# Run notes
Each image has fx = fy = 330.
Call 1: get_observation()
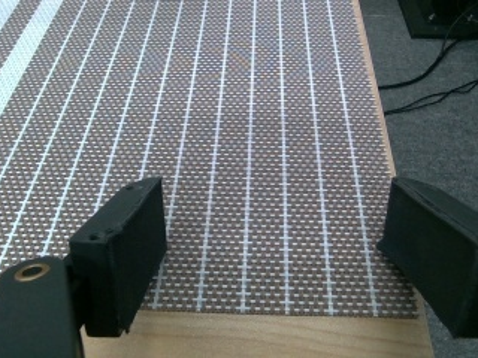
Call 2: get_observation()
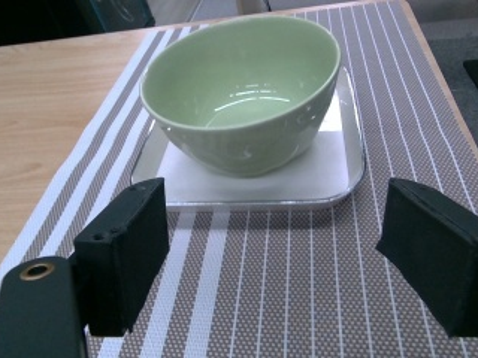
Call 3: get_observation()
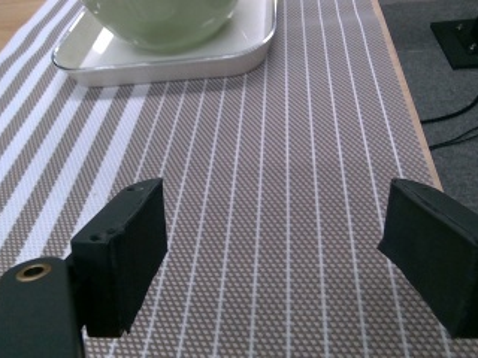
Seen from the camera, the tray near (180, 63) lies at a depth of 20.0 cm.
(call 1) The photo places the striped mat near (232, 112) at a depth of 13.2 cm.
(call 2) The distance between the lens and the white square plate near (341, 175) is 20.7 cm.
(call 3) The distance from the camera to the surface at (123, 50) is 24.4 cm.
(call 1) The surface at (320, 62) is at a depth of 14.6 cm.
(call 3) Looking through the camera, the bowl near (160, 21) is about 19.1 cm away.
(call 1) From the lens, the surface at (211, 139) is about 12.6 cm away.
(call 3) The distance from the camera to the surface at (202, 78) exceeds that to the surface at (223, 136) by 3.1 cm.
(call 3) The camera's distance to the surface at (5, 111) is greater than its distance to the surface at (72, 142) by 3.1 cm.
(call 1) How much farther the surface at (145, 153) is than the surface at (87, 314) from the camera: 5.8 cm.
